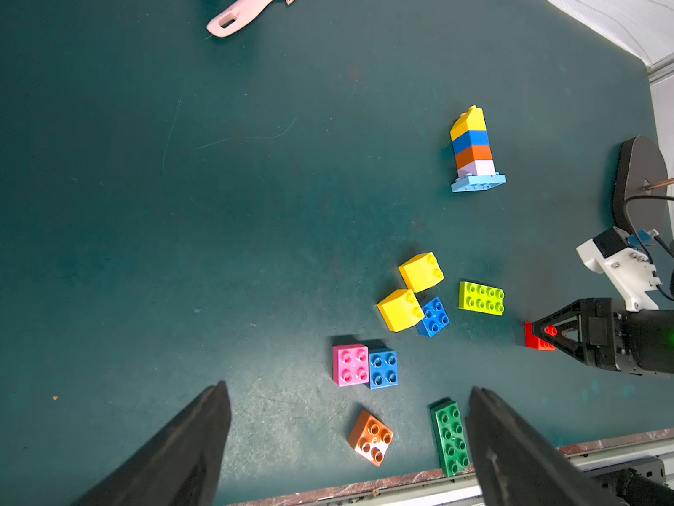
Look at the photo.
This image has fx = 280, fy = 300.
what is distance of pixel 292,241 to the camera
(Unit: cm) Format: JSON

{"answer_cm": 28.5}

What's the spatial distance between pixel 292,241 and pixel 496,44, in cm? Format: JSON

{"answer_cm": 43.1}

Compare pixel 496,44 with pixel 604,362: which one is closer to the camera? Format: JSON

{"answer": "pixel 604,362"}

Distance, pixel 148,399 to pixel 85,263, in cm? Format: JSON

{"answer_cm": 11.2}

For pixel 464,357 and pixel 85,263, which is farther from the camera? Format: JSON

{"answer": "pixel 464,357"}

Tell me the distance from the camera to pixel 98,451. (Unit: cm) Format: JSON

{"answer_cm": 22.2}

